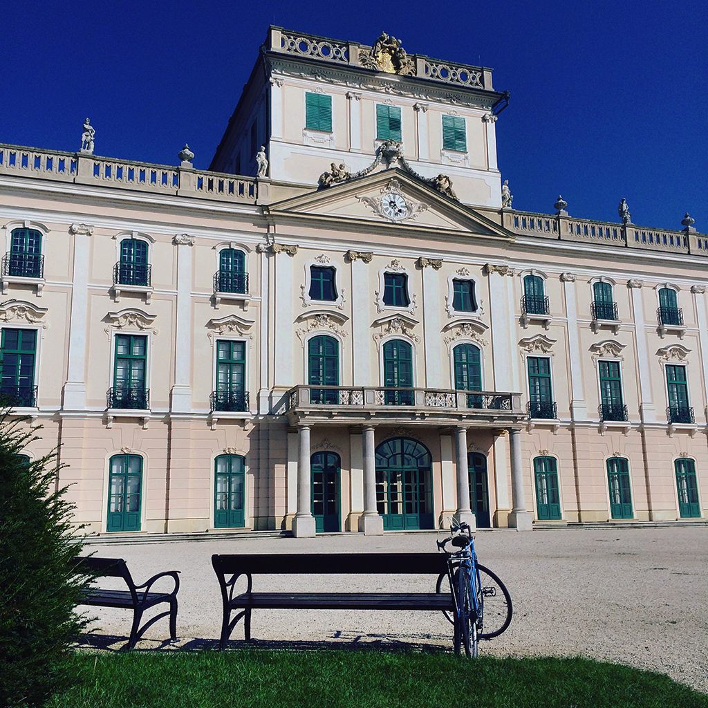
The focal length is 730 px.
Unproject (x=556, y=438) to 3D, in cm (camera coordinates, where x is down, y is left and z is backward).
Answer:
(338, -817, -2942)

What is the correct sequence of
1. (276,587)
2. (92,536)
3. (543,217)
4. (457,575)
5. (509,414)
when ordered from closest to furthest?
(457,575)
(276,587)
(92,536)
(509,414)
(543,217)

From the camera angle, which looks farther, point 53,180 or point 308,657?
point 53,180

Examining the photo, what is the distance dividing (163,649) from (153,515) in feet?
57.0

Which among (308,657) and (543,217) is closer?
(308,657)

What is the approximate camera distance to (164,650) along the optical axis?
23.9 feet

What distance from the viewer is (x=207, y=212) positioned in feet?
86.9

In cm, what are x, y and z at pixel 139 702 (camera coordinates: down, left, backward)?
(254, 157, -534)

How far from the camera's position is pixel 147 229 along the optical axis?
84.4 feet

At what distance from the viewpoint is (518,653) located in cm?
718

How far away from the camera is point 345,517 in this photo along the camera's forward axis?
84.3 feet

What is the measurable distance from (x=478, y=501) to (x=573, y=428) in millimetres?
5290

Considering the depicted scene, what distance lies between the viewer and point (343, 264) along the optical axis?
91.4ft

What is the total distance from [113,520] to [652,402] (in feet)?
72.5

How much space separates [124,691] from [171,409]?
19.6 metres

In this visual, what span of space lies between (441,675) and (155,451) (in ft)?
64.6

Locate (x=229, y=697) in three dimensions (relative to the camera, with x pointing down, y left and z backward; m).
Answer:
(2.57, 0.93, -5.46)

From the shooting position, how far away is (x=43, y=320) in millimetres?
23875

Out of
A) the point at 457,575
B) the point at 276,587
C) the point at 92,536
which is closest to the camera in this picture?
the point at 457,575

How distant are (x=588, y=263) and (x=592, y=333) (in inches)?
123

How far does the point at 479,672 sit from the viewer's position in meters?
6.18

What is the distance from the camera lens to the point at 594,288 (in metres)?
31.5
